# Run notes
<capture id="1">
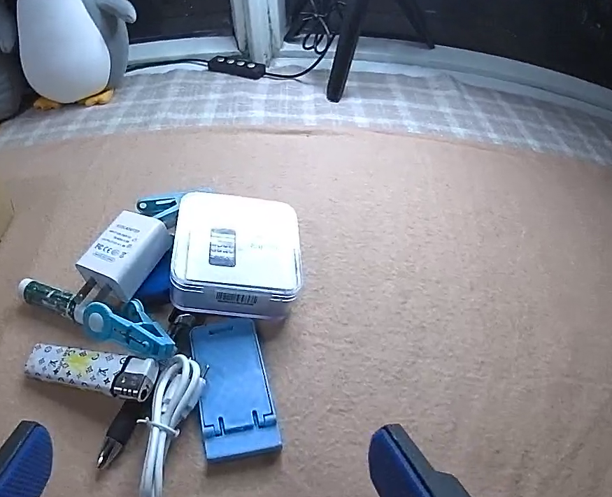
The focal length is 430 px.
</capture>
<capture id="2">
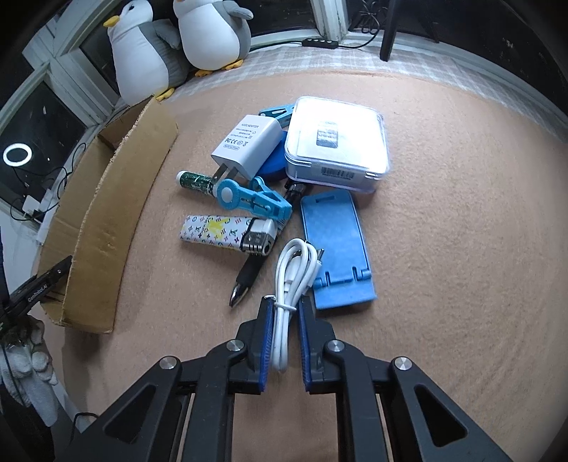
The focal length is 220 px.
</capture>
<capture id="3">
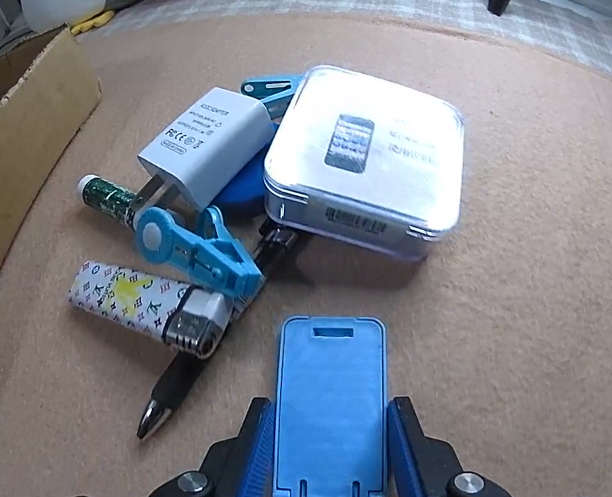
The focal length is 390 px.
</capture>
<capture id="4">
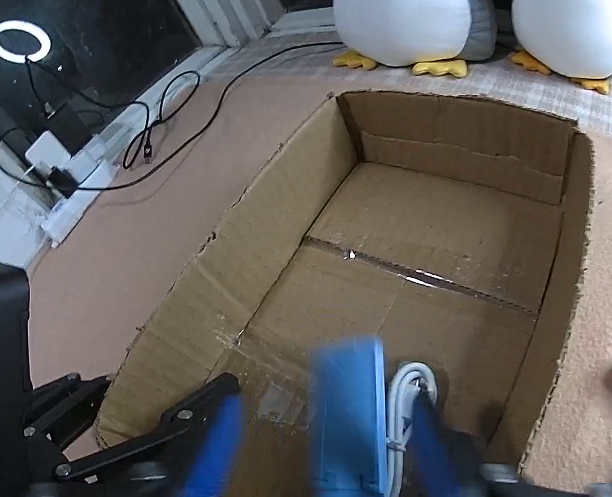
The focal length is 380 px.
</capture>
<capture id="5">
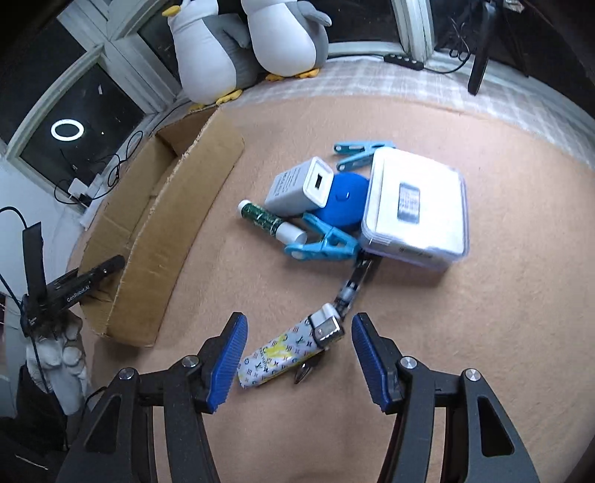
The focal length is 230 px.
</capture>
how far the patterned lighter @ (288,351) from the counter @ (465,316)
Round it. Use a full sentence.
The straight-line distance between the patterned lighter @ (288,351) and the counter @ (465,316) is 12 centimetres.
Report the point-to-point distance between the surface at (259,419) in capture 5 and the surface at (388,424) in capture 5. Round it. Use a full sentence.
Between the surface at (259,419) in capture 5 and the surface at (388,424) in capture 5, the distance is 9 centimetres.
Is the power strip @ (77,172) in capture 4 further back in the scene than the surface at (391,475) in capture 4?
Yes
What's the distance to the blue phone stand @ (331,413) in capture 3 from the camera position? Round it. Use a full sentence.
The camera sees the blue phone stand @ (331,413) in capture 3 at a depth of 11 centimetres.
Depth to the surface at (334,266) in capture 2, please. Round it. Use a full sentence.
The surface at (334,266) in capture 2 sits 13 centimetres from the camera.
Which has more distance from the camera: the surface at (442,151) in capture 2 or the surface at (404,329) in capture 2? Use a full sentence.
Of the surface at (404,329) in capture 2 and the surface at (442,151) in capture 2, the one with the larger depth is the surface at (442,151) in capture 2.
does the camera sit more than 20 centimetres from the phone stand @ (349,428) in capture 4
No
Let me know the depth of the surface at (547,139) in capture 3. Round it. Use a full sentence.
The surface at (547,139) in capture 3 sits 18 centimetres from the camera.
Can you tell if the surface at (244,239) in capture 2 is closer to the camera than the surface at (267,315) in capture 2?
No
